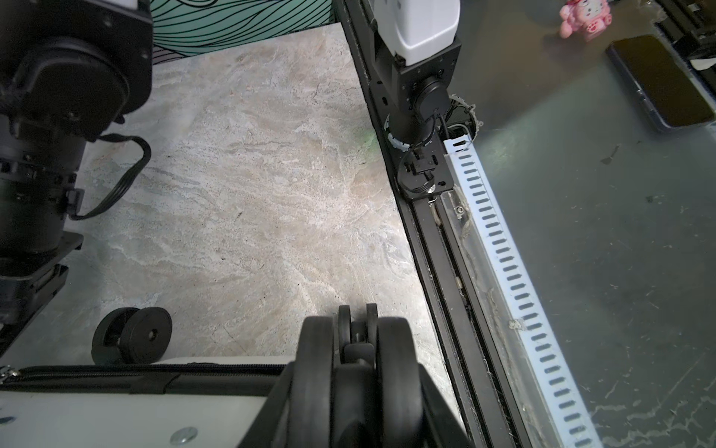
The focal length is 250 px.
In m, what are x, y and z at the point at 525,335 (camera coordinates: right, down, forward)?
(0.196, 0.117, 0.286)

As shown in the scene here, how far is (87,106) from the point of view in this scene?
13.9 centimetres

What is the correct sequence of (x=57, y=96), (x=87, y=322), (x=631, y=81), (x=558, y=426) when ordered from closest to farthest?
(x=57, y=96), (x=558, y=426), (x=87, y=322), (x=631, y=81)

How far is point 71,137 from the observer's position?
16.1 cm

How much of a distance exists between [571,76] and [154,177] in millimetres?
641

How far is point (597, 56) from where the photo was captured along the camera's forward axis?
38.8 centimetres

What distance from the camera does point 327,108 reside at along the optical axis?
1.268 ft

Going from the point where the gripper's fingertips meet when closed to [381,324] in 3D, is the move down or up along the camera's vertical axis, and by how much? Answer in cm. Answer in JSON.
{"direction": "up", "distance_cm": 2.3}

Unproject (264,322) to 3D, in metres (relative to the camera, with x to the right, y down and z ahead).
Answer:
(-0.109, 0.109, 0.305)

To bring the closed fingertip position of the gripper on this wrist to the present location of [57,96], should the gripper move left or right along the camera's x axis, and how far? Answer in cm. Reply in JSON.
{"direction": "left", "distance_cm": 15.4}

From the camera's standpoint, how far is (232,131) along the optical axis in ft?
1.256

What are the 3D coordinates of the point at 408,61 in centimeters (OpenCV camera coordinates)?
(4.7, -13.4, 21.7)

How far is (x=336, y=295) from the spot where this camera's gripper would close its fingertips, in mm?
219

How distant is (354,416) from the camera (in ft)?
0.217

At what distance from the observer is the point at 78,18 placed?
116 millimetres

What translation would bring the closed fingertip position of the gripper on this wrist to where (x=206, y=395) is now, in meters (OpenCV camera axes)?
(-0.086, 0.042, 0.051)

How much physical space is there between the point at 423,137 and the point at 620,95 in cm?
31.3

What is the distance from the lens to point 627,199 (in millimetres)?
324

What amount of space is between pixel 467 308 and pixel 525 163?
205 mm

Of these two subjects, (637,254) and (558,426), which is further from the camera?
(637,254)

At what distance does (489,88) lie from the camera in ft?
1.248

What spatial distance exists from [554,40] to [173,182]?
62.5 centimetres

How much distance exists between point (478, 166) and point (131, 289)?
19.10 inches

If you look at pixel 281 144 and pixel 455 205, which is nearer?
pixel 455 205

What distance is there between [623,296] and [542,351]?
0.386ft

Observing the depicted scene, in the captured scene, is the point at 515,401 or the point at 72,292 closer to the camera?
the point at 515,401

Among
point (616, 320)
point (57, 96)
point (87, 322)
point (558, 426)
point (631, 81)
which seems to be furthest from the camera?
point (631, 81)
